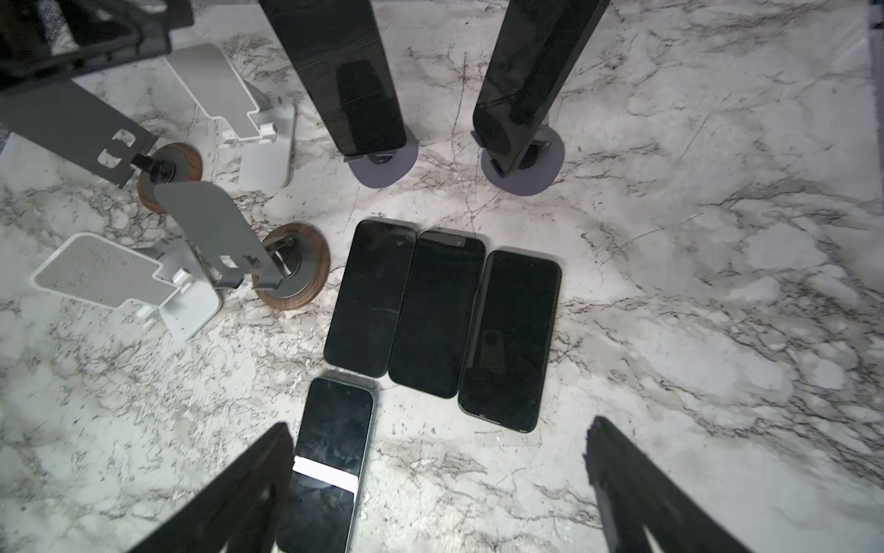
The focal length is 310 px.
Q: If a marble started at the marble and rolled straight toward the right edge of the photo, would it cross the photo's centre line?
A: no
Q: If you stood in front of the camera looking at it, would the marble be on your left?
A: yes
